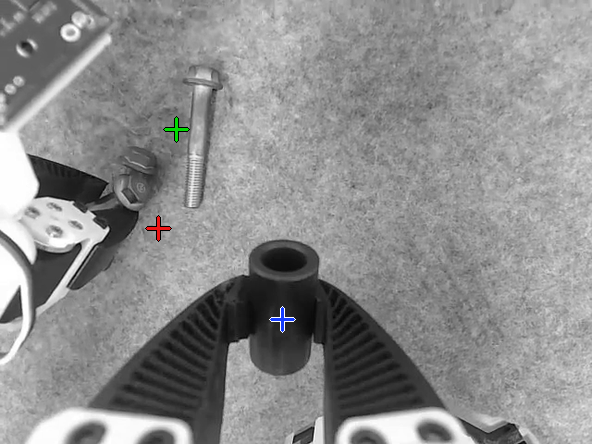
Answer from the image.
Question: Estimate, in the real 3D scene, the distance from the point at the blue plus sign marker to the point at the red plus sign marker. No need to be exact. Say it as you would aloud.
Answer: six inches

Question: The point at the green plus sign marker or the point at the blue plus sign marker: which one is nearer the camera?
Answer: the point at the blue plus sign marker

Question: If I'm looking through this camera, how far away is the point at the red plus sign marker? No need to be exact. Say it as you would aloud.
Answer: ten inches

